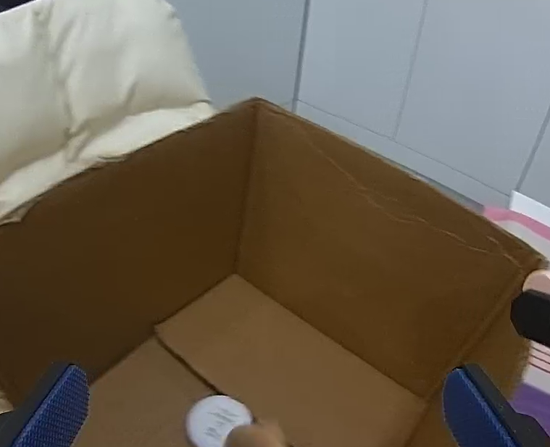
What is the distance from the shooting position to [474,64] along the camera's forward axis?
1.205 meters

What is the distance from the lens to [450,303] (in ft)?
1.127

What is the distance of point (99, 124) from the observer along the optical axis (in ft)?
1.552

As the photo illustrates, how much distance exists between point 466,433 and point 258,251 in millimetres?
383

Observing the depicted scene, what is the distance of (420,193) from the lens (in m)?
0.320

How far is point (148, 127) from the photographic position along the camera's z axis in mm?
496

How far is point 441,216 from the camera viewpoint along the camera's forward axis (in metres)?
0.316

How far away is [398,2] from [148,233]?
1.252m

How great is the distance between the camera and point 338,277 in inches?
16.33

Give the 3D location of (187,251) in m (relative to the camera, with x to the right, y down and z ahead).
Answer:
(-0.081, 0.025, 0.405)

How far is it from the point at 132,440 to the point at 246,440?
105 millimetres

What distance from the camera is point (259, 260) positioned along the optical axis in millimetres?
474

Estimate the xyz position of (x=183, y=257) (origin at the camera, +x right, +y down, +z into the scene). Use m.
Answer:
(-0.084, 0.031, 0.406)

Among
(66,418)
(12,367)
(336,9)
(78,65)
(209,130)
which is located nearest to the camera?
(66,418)

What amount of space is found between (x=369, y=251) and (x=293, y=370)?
5.61 inches

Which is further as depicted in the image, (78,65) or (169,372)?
(78,65)

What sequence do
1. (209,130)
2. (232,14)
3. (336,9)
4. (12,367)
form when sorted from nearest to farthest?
(12,367) < (209,130) < (232,14) < (336,9)

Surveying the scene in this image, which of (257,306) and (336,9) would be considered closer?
(257,306)

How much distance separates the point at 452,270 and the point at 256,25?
1.197 meters

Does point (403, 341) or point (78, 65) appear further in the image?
point (78, 65)

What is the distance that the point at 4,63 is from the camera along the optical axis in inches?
14.54

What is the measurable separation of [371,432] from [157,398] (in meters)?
0.200

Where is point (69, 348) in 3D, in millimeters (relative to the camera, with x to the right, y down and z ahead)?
(-167, 101, 324)
